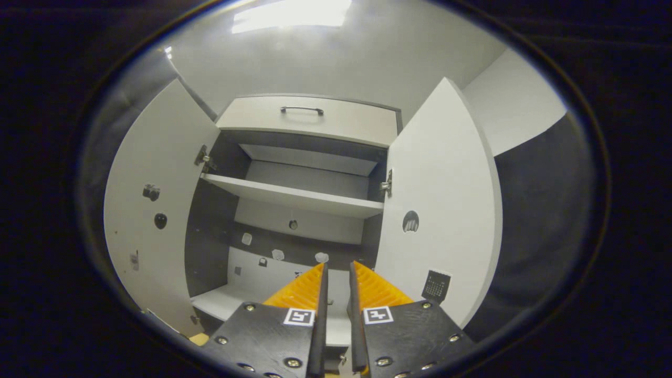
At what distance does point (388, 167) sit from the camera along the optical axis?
37.5 centimetres

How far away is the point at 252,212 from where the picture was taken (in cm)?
59.1

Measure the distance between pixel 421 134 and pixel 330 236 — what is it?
487 mm

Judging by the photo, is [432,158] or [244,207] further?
[244,207]

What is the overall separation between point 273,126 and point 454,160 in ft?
1.308

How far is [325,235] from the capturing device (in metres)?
0.592

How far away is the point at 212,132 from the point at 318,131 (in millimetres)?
297

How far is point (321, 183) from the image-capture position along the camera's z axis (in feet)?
2.102

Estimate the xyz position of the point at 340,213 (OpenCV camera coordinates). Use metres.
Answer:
(0.010, 0.074, 0.528)

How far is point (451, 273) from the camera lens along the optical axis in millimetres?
116

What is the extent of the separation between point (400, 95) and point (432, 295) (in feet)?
3.894

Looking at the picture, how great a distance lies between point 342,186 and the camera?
64.6cm

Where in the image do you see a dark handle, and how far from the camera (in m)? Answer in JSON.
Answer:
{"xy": [302, 110], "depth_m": 0.396}

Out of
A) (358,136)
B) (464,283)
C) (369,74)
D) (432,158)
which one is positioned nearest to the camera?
(464,283)

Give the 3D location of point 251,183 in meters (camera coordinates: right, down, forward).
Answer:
(-0.201, -0.025, 0.362)

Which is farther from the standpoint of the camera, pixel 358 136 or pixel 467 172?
pixel 358 136

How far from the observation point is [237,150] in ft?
1.650

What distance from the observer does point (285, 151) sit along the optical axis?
523 mm
